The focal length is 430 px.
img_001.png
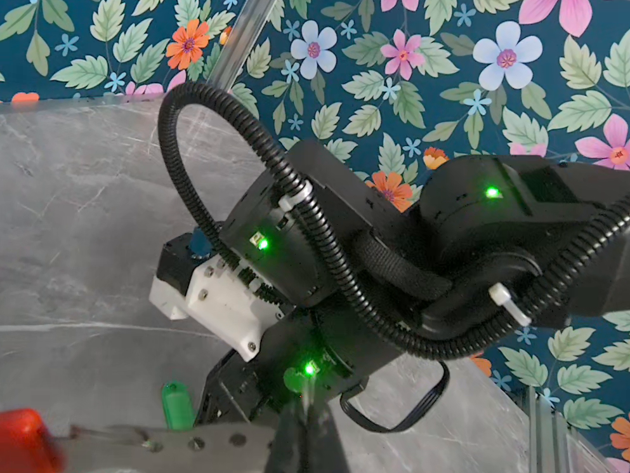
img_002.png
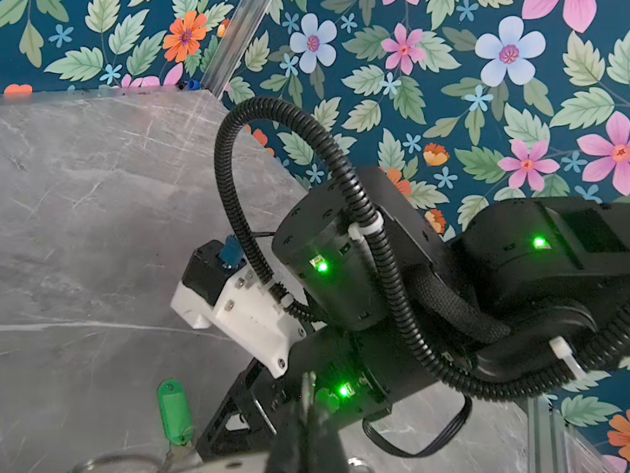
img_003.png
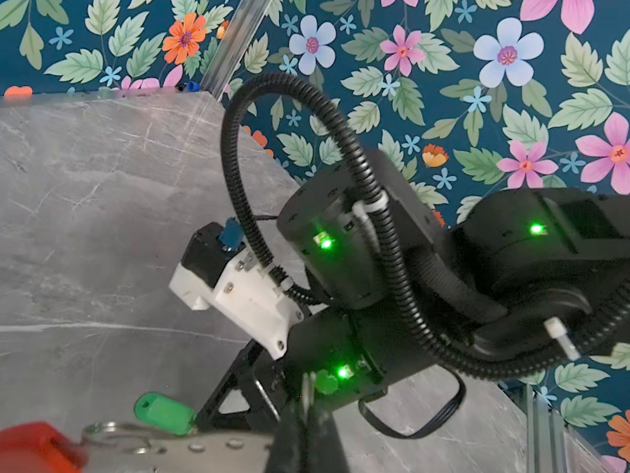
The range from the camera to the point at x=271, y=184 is 655 mm.
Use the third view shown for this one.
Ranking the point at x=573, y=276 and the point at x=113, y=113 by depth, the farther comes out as the point at x=113, y=113.
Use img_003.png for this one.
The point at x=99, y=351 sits 352 mm from the camera.
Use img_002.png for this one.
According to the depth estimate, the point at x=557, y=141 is 587 mm from the camera.
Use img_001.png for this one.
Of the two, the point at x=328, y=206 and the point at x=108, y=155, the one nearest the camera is the point at x=328, y=206.
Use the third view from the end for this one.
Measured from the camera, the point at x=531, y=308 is 180 mm away.
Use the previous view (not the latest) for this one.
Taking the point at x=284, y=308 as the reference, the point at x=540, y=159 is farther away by 322 mm.
